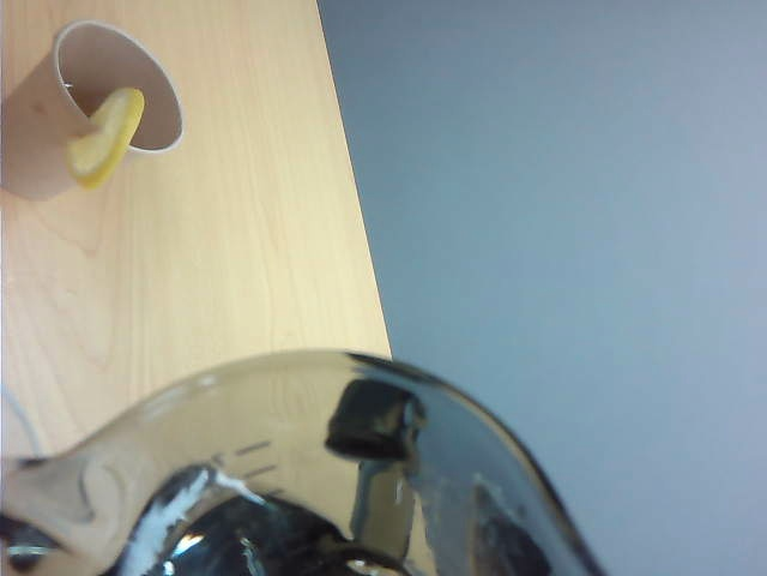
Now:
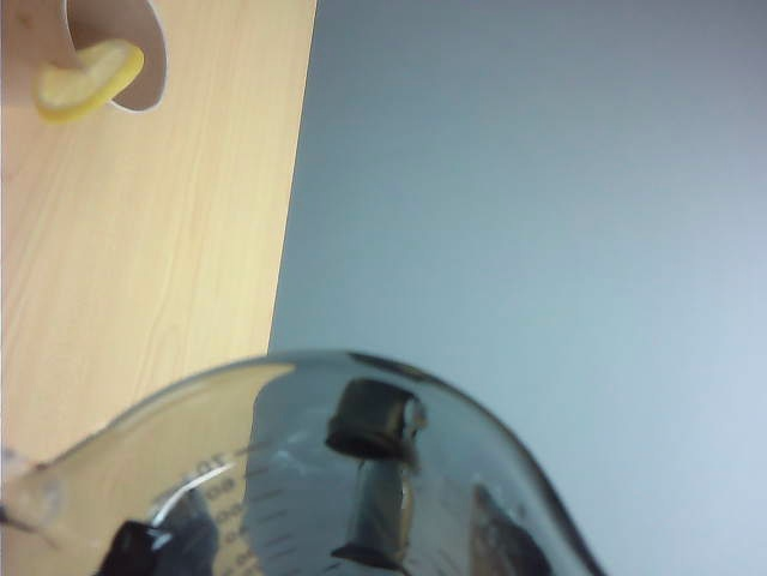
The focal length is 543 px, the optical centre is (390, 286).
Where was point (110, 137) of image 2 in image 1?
[167, 184]
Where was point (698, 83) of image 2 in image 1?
out of view
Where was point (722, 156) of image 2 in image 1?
out of view
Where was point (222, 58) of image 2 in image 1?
[240, 72]
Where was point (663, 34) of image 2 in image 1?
out of view
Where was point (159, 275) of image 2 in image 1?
[258, 291]
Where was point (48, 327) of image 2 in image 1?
[177, 368]
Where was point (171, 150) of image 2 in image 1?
[226, 175]
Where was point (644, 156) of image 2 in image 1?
out of view
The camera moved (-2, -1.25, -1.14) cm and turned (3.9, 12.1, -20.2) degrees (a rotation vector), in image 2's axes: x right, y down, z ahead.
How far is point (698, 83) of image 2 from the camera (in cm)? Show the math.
In image 1: out of view, so can't triangulate
Estimated depth: about 70.5 cm
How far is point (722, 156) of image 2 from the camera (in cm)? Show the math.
In image 1: out of view, so can't triangulate
Estimated depth: about 67.7 cm
